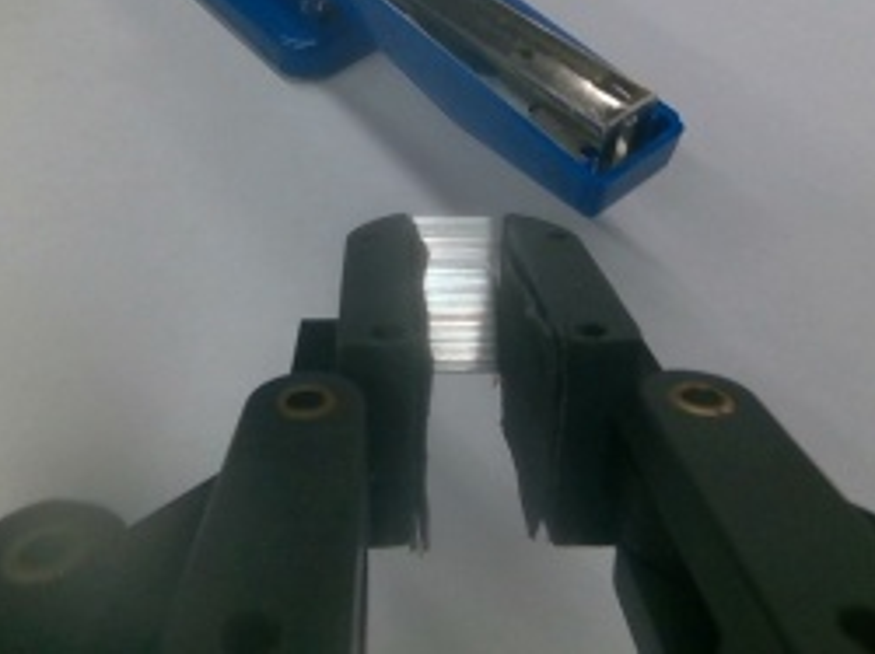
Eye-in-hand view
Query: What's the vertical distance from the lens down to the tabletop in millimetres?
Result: 141 mm
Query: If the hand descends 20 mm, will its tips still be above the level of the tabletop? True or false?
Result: true
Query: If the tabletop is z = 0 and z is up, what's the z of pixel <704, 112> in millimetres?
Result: 0 mm
